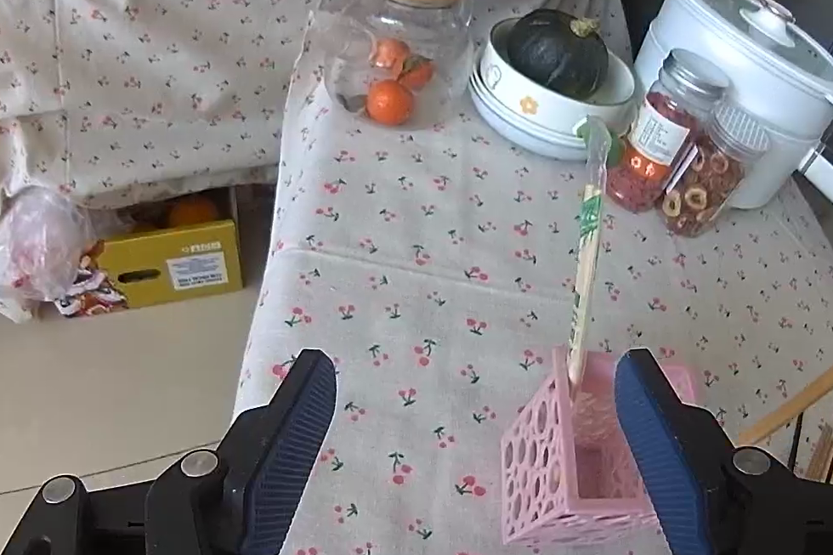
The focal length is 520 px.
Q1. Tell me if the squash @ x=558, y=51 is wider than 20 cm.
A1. No

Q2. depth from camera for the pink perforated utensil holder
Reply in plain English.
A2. The depth is 18.5 cm.

